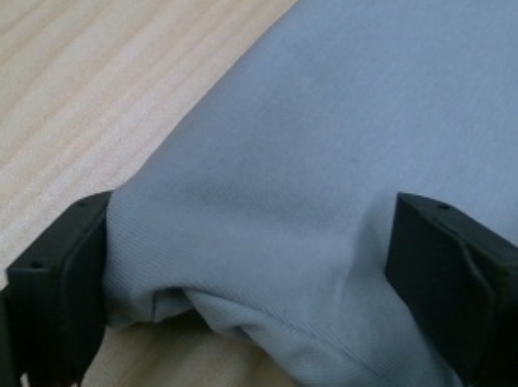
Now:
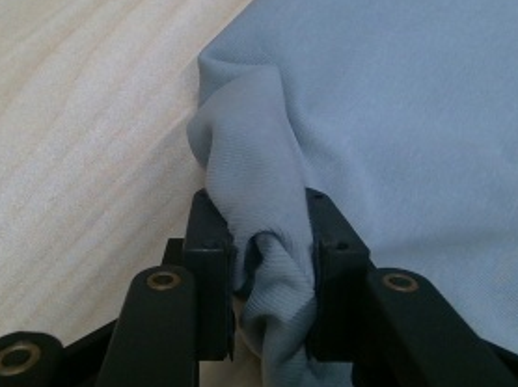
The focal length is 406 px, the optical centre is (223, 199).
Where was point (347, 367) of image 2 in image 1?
on the gripper
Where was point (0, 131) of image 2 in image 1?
out of view
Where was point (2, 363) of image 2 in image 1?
on the gripper
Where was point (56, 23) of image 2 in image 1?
out of view
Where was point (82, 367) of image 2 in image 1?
on the gripper
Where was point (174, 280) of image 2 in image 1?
on the gripper
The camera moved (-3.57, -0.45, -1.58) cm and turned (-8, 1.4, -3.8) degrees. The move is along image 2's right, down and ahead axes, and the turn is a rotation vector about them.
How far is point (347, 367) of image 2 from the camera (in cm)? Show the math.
Same point in image 1: it moves with the camera, so can't triangulate
Estimated depth ≈ 8.6 cm
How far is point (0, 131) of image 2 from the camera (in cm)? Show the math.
Same point in image 1: out of view, so can't triangulate
Estimated depth ≈ 12.1 cm
